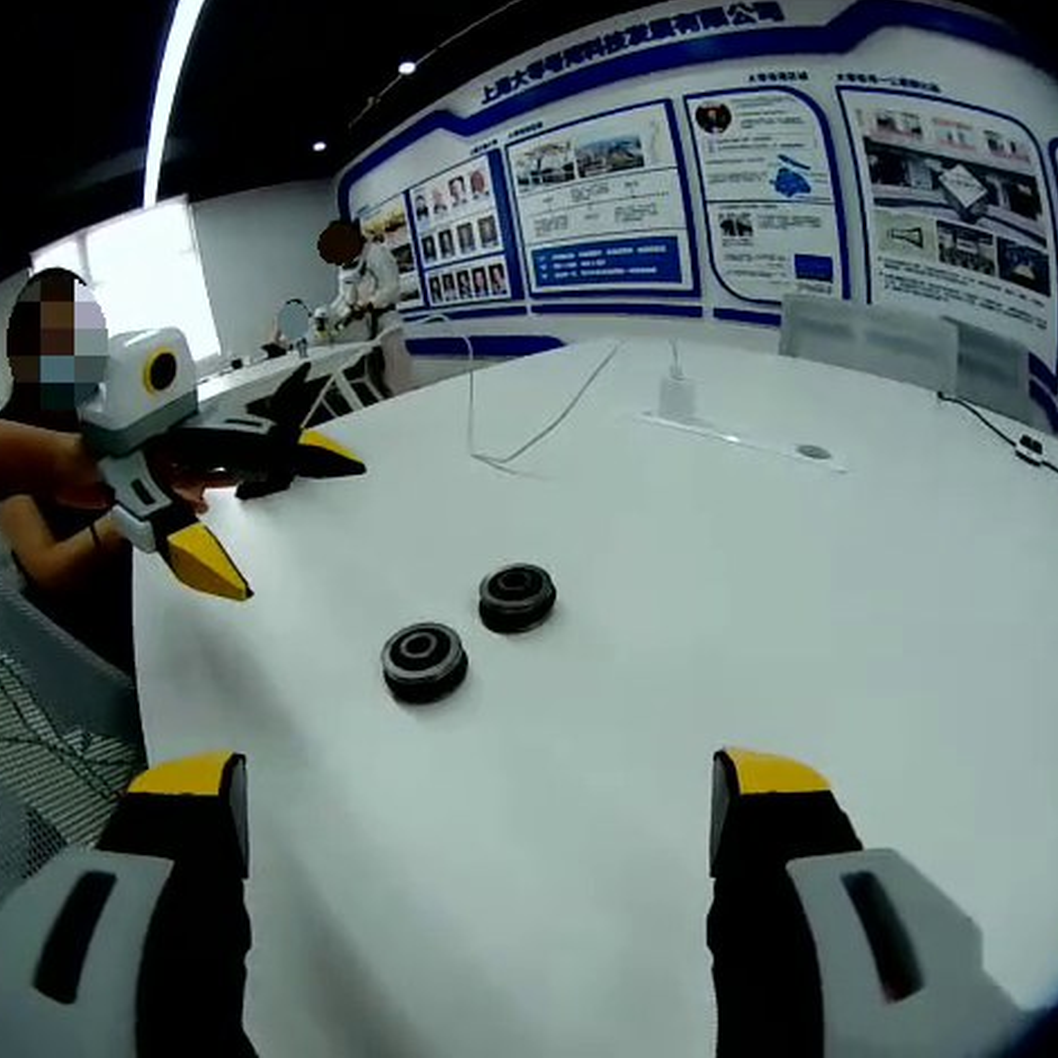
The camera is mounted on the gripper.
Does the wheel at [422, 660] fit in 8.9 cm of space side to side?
yes

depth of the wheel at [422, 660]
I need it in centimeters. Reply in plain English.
22.5 cm from the camera.

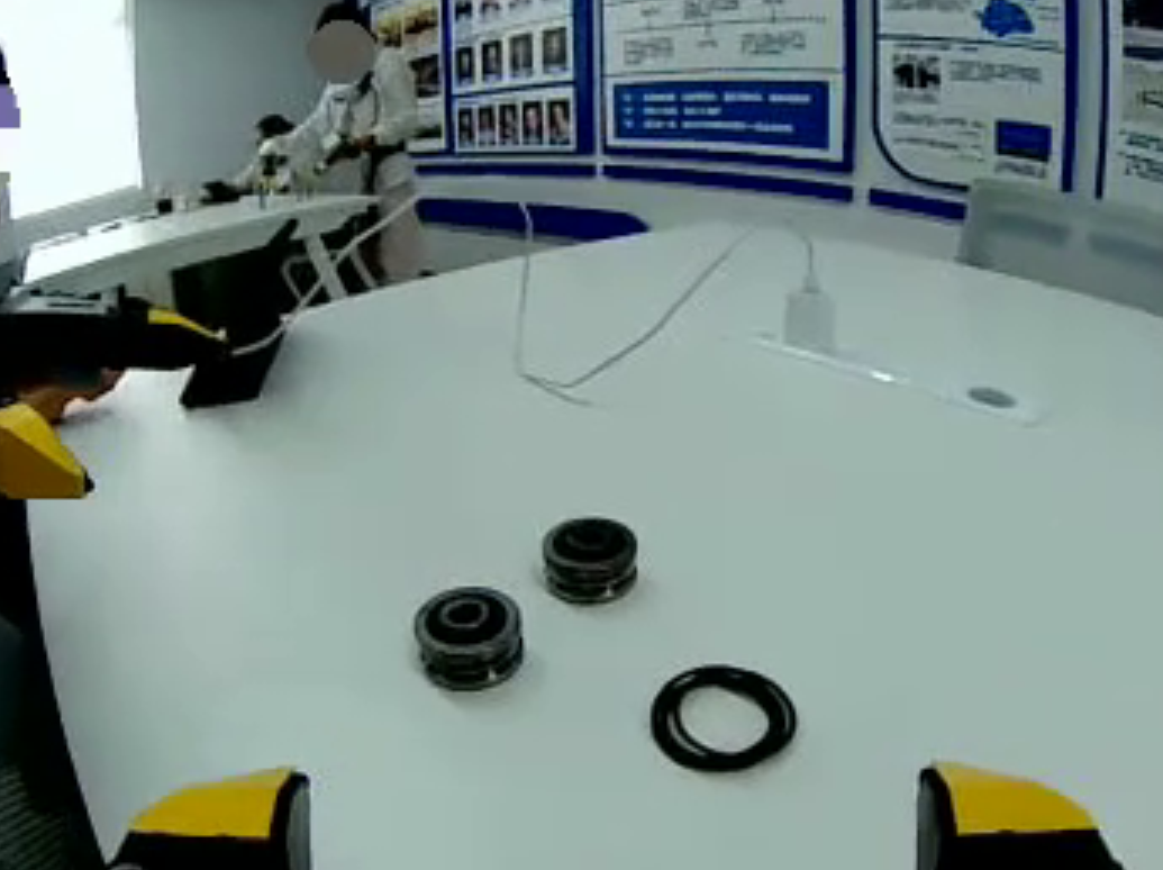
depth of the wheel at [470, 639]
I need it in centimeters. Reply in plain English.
24.9 cm from the camera.

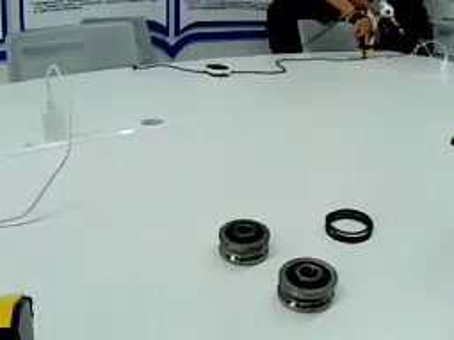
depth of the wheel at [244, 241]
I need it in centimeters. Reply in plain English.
28.3 cm from the camera.

